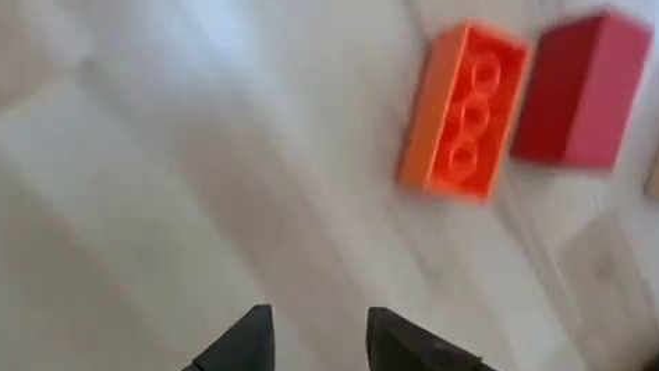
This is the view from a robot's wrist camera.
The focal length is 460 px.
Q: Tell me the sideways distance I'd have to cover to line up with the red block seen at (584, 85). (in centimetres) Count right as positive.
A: 11
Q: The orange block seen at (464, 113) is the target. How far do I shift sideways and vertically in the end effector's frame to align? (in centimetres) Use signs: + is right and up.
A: 6, 4
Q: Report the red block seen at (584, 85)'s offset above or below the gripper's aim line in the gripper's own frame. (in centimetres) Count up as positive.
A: 5
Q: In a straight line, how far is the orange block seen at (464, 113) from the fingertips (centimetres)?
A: 12
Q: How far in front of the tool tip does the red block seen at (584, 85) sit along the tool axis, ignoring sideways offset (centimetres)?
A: 10
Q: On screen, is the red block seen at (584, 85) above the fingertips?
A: yes
